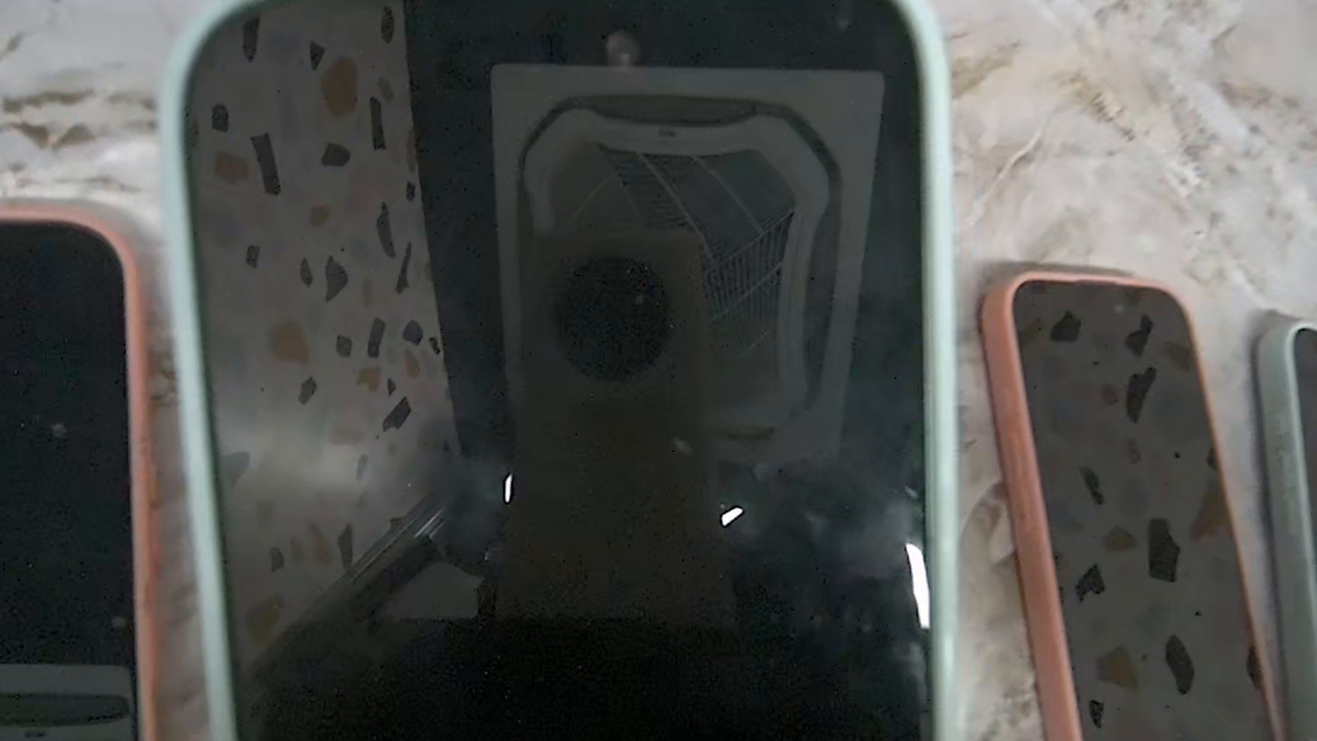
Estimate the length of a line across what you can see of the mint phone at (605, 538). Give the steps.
Actual span: about 7.4 cm
Edges: (195, 549), (949, 530)
Span in the image = sqrt((949 - 195)^2 + (549 - 530)^2) = 754 px
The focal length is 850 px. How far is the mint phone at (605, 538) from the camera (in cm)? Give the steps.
Depth = focal length * actual span / span in the image = 850 * 7.4 / 754 = 8.3 cm
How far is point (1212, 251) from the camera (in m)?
0.291
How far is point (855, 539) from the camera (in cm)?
8.2
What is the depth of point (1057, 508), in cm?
23.0
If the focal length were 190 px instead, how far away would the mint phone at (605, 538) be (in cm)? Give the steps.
Depth = focal length * actual span / span in the image = 190 * 7.4 / 754 = 1.9 cm
